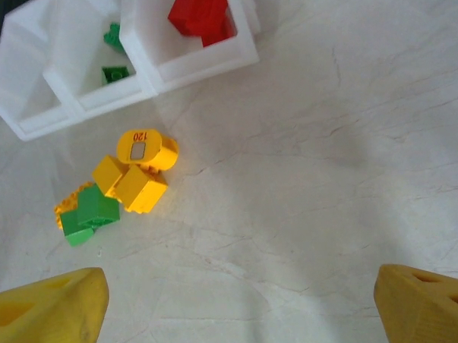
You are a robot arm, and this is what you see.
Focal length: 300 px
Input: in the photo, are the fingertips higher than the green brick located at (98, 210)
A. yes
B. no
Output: B. no
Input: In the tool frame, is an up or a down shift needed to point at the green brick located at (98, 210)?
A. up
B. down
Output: B. down
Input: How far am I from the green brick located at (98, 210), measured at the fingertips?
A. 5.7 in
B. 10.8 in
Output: B. 10.8 in
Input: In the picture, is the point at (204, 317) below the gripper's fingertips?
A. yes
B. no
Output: A. yes
